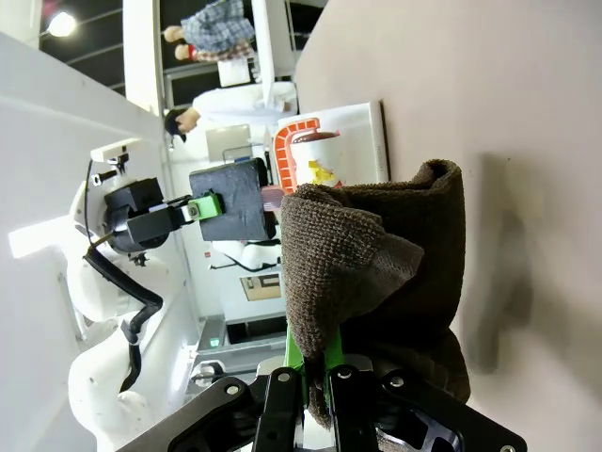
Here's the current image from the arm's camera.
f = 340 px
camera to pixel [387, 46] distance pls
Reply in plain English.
Maybe 10.1 inches.

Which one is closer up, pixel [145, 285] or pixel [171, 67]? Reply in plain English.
Should be pixel [145, 285].

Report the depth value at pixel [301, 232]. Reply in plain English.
Approximately 5.0 inches.

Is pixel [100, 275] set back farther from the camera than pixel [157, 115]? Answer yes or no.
No

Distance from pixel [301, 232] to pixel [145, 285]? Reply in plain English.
I'd say 16.6 inches.

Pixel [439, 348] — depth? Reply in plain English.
Roughly 6.3 inches from the viewpoint.

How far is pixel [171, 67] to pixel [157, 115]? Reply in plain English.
Close to 31.3 inches.

